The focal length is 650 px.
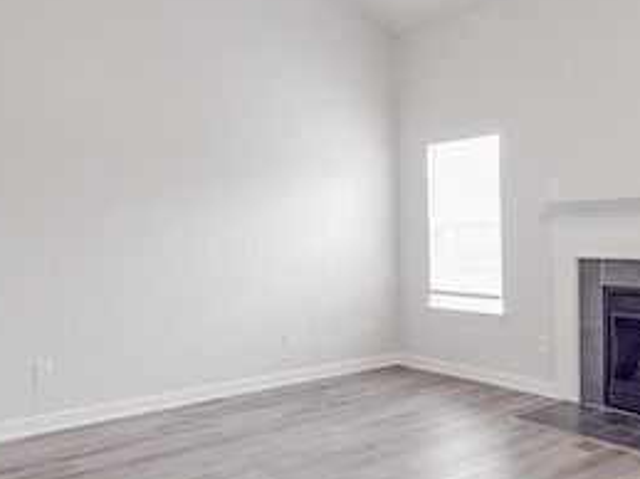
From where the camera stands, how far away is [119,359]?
510cm

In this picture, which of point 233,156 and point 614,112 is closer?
point 614,112

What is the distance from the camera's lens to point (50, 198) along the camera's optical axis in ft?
16.1

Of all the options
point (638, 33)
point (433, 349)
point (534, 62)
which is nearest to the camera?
point (638, 33)

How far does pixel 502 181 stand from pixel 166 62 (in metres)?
2.70

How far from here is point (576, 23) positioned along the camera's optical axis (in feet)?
14.6

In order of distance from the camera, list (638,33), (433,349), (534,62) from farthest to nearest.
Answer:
(433,349)
(534,62)
(638,33)

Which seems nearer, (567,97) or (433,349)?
(567,97)

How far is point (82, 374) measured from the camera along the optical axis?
4982 millimetres

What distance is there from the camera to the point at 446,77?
5.69 m

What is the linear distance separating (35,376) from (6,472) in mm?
846

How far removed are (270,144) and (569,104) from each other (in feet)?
8.14

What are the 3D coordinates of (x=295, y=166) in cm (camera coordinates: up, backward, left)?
(63, -580, 14)

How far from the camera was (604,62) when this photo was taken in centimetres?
428

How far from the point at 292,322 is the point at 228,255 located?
2.63 ft

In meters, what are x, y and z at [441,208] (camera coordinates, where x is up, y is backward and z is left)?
(0.29, -5.92, -1.16)

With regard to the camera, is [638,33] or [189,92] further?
[189,92]

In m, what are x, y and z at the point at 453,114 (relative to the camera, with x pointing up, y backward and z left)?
(1.10, -5.63, -1.21)

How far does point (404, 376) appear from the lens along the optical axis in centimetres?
579

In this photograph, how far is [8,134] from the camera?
15.7 ft

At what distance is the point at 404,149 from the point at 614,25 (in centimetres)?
246

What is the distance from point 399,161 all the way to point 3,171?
315cm

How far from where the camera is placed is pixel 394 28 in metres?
6.16
